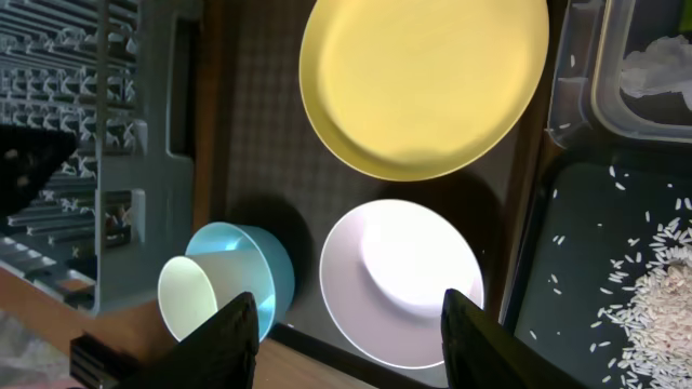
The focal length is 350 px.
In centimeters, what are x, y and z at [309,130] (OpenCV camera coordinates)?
(-3.0, -5.8, 32.3)

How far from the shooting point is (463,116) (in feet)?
0.836

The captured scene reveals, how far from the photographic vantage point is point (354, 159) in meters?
0.287

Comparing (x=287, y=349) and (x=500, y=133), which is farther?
(x=287, y=349)

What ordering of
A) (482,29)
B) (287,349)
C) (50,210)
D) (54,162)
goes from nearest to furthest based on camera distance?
(482,29) < (54,162) < (287,349) < (50,210)

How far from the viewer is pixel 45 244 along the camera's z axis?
1.609 feet

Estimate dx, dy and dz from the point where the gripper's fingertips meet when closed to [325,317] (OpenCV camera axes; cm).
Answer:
(-1.5, 8.1, 23.3)

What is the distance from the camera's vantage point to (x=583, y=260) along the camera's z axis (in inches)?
8.96

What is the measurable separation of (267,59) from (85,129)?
312mm

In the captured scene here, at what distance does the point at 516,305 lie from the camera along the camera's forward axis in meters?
0.248

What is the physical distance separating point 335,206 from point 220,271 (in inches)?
4.37

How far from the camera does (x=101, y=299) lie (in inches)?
13.38

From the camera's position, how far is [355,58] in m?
0.294

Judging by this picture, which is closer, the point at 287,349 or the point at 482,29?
the point at 482,29

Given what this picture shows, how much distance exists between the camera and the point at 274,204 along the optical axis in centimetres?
34.9

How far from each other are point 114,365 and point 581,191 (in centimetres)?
60.8

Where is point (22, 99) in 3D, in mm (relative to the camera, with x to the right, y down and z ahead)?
(-509, -148, 552)

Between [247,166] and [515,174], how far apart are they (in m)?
0.250

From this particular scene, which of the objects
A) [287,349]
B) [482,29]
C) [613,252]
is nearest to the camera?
[613,252]

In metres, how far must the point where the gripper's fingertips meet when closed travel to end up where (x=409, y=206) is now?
0.154

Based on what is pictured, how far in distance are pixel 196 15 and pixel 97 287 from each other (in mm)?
299

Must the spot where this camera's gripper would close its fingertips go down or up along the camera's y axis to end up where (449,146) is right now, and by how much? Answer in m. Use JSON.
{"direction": "up", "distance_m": 0.070}

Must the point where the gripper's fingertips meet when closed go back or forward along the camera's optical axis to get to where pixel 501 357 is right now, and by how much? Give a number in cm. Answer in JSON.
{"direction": "back", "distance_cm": 3.3}

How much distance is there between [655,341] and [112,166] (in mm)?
442

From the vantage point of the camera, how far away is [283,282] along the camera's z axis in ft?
1.028

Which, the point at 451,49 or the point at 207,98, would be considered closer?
the point at 451,49

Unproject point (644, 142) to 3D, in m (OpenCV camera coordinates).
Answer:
(0.178, -0.030, 0.204)
